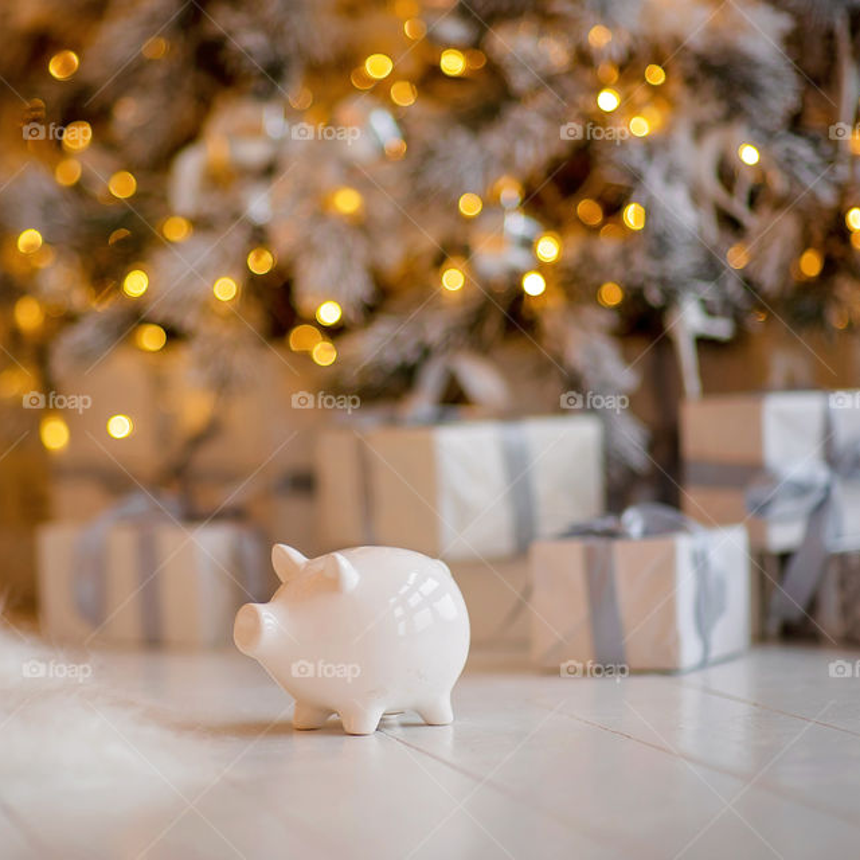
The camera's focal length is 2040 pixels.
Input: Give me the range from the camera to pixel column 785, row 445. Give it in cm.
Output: 139.0
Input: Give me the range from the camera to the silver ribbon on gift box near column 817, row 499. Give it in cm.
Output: 139.2
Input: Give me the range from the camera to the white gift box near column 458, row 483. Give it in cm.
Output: 141.0
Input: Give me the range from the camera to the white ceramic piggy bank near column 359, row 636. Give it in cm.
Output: 113.3
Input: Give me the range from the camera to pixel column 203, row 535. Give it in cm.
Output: 147.3
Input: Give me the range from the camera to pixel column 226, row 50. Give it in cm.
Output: 152.4
